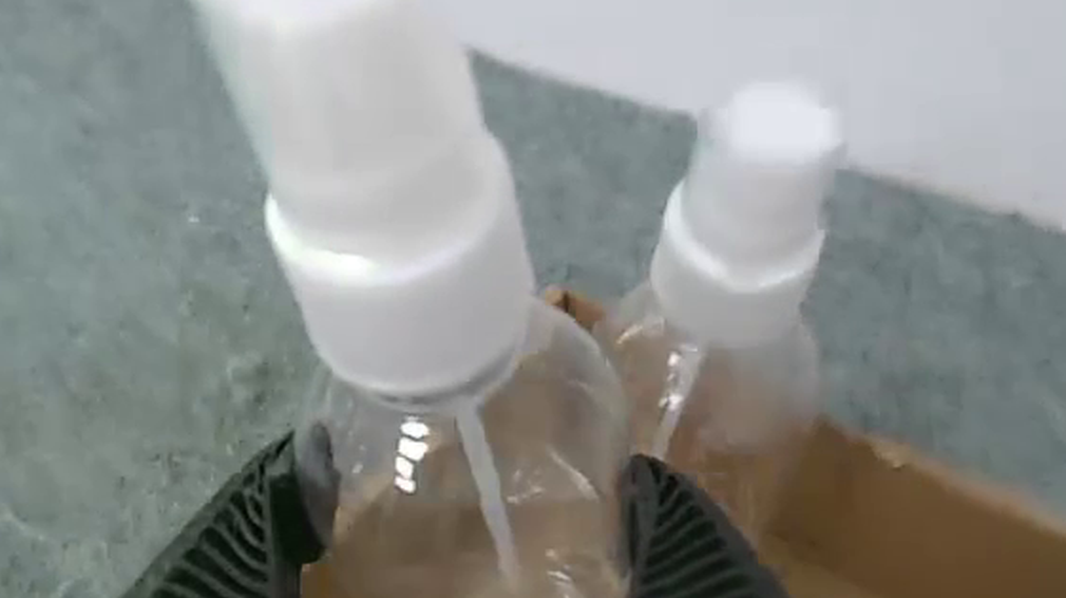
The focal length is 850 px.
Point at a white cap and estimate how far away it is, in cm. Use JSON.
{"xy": [740, 243], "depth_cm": 11.6}
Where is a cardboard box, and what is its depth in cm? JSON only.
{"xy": [943, 595], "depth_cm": 19.1}
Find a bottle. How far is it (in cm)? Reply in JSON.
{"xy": [709, 342], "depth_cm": 13.5}
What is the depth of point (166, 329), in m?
0.274
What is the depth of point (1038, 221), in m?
0.308
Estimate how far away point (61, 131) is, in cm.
34.6
